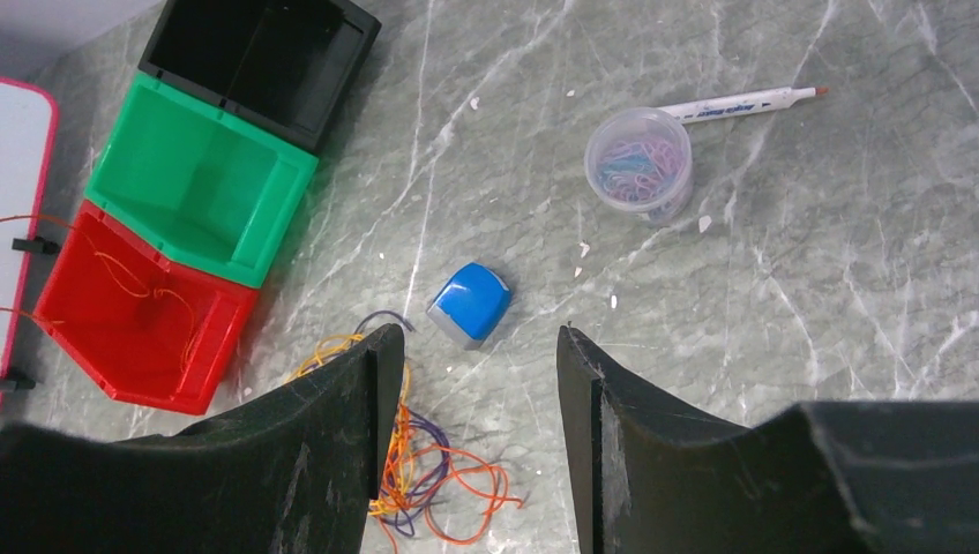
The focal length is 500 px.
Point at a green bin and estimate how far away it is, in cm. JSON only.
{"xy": [199, 181], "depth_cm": 49.7}
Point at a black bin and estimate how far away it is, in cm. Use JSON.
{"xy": [267, 57], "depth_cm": 48.4}
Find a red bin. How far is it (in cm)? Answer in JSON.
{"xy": [141, 316], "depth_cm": 50.5}
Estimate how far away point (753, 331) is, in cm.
29.8
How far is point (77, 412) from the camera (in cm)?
52.8
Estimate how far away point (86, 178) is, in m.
0.576
